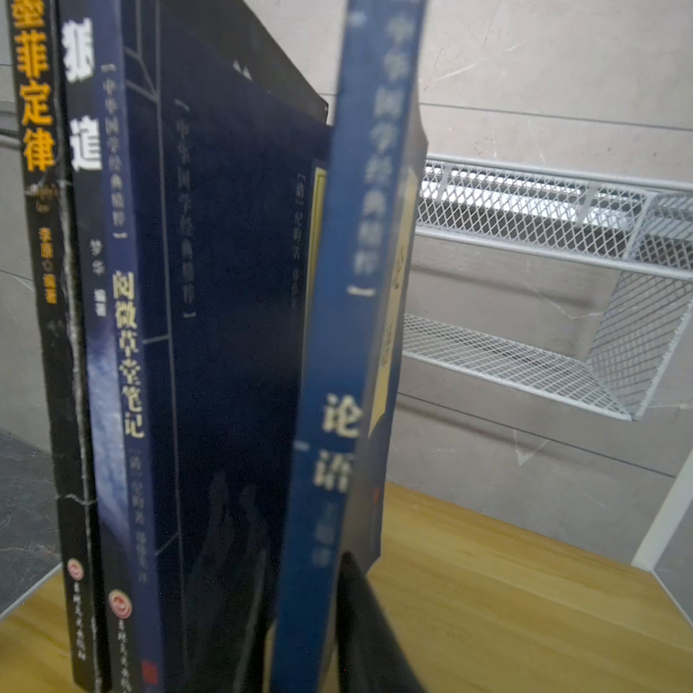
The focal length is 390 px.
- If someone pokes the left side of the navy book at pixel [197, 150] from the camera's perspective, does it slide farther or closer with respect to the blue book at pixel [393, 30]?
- closer
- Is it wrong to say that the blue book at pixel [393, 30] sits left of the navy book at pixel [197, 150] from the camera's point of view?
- yes
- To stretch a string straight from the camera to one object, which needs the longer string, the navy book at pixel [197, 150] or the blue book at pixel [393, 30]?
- the navy book
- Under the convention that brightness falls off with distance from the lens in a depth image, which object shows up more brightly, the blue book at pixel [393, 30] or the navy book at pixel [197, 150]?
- the blue book
